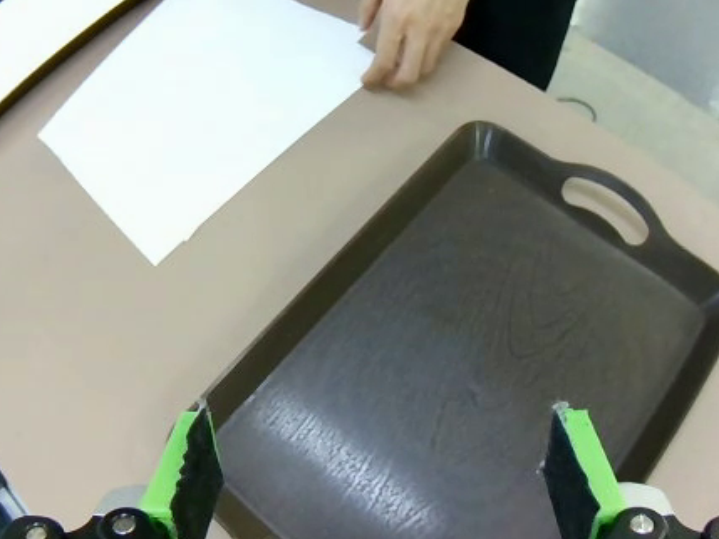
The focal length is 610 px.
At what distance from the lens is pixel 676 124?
1.628 m

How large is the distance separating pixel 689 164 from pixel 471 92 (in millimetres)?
1322

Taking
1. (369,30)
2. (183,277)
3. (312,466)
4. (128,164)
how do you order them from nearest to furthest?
1. (312,466)
2. (183,277)
3. (128,164)
4. (369,30)

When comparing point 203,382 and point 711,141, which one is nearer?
point 203,382

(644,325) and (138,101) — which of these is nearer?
(644,325)

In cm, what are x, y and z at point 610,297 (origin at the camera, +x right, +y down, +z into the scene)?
(20.4, 2.4, 46.4)

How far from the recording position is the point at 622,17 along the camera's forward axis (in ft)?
5.945

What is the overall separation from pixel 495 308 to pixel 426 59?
24.8 centimetres

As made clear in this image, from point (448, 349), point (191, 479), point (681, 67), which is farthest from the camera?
point (681, 67)

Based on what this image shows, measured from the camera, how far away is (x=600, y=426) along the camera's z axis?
42.2 cm

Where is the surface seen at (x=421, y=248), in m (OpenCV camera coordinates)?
(0.050, -0.017, 0.492)

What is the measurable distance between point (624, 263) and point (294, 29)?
1.357 feet

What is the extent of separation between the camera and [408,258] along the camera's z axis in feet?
1.605

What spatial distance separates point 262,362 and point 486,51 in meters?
0.595

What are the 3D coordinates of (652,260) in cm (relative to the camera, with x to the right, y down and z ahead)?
(24.5, -0.6, 46.8)

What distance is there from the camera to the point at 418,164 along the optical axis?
533mm

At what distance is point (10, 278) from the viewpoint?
0.515 m

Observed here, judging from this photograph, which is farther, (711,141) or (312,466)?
(711,141)

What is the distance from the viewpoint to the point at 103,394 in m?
0.464

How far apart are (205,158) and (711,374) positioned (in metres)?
0.489

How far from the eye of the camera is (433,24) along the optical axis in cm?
52.0

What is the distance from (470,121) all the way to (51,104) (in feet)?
1.496

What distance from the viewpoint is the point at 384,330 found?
0.466m
